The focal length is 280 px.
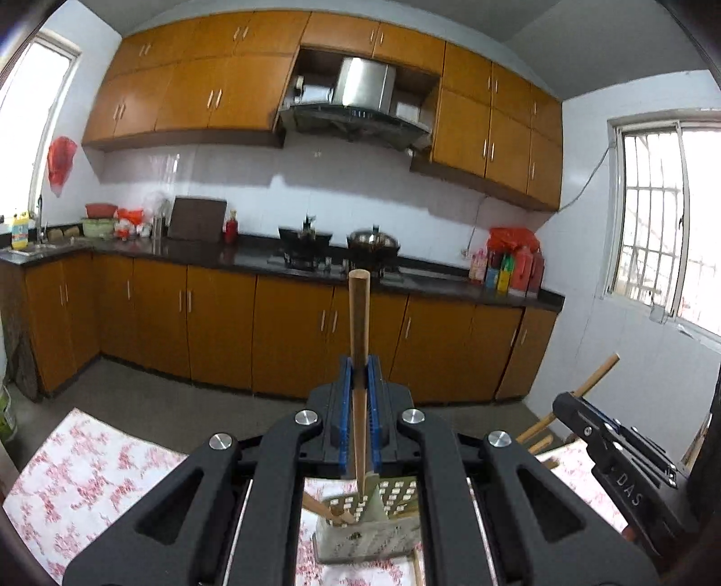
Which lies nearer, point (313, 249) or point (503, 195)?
point (313, 249)

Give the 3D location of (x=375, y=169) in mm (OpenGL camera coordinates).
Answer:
(106, 826, -1730)

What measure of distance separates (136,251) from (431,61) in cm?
205.4

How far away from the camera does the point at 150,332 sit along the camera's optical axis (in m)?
1.214

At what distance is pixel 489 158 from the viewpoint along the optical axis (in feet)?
4.756

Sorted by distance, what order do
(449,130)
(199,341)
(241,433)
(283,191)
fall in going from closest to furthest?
(241,433), (199,341), (449,130), (283,191)

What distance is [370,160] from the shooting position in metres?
1.712

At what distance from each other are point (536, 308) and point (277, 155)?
194.8cm

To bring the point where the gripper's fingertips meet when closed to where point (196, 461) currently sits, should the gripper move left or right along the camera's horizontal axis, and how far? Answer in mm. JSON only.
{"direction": "left", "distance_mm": 43}

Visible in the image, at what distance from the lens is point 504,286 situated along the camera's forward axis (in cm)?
179.4

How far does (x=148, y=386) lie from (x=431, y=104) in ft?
7.902

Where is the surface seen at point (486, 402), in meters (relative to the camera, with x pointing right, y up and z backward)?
(0.892, -0.773, -1.704)

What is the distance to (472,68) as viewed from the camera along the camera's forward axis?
4.175ft

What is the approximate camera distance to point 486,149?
4.700 feet

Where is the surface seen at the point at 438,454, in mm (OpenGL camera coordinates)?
(20, -42, -61)

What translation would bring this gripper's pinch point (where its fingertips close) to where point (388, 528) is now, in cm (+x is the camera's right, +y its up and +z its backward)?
(2.8, -18.9, -6.2)

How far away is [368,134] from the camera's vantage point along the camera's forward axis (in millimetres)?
1479

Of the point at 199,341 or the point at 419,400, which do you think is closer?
the point at 199,341

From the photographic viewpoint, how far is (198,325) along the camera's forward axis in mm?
1248

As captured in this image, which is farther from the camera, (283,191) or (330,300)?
(283,191)

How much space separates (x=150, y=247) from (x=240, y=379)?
0.924 meters

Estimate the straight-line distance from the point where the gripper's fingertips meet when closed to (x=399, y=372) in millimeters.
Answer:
1423

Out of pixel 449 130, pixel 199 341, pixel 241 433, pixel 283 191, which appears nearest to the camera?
pixel 241 433

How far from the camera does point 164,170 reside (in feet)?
4.910

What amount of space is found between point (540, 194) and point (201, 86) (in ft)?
7.560

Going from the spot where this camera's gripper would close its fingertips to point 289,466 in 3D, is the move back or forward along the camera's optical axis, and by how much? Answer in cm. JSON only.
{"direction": "back", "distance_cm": 7.3}

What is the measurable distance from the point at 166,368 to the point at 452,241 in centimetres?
206.7
